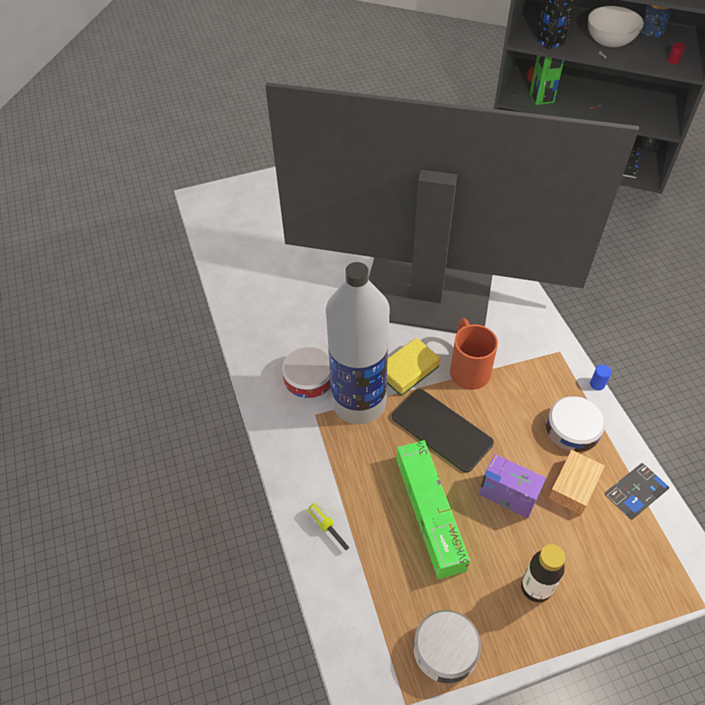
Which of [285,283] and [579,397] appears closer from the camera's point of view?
[579,397]

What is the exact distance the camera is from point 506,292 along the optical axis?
1.355 metres

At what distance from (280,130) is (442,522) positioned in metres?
0.625

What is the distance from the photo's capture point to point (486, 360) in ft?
3.846

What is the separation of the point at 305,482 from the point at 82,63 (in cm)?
282.4

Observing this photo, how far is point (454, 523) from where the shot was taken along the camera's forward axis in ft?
3.450

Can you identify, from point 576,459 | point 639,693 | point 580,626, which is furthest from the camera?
point 639,693

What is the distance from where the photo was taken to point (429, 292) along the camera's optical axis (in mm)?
1314

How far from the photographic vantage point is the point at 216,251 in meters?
1.428

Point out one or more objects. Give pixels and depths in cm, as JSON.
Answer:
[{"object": "card", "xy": [636, 491], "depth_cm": 112.0}]

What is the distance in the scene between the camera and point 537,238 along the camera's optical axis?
119.6cm

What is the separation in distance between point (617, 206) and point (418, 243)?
5.692 feet

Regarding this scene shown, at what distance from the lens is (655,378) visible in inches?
88.91

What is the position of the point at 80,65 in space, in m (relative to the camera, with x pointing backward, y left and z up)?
(-3.280, 1.187, 1.248)

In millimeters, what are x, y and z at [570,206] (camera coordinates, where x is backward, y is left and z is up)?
(-1132, -328, 219)

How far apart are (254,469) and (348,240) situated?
0.997 m

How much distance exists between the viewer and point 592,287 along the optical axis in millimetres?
2478

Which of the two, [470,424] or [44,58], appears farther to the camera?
[44,58]
